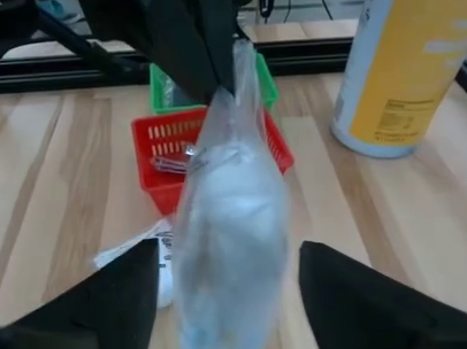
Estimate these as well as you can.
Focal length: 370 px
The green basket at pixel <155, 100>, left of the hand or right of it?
Left, judging by the image.

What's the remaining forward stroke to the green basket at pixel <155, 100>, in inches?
It's 14.4 in.

